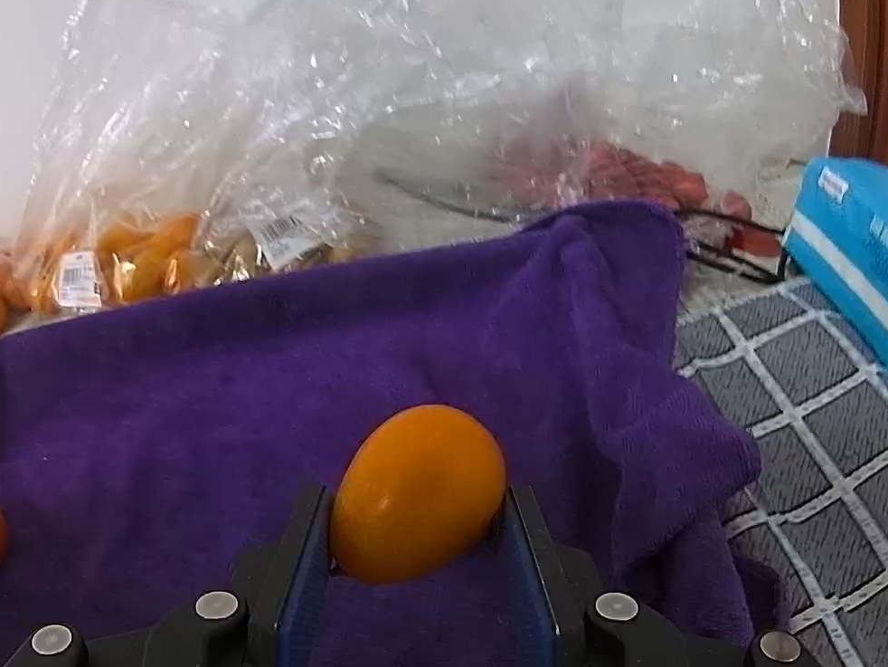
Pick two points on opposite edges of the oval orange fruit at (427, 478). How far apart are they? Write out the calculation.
Physical span ≈ 4.0 cm
Edge pixels: (375, 583), (461, 411)
Span in the image = √((461 - 375)² + (583 - 411)²) = 192 px
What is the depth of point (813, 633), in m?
0.115
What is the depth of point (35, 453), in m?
0.231
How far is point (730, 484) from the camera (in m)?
0.125
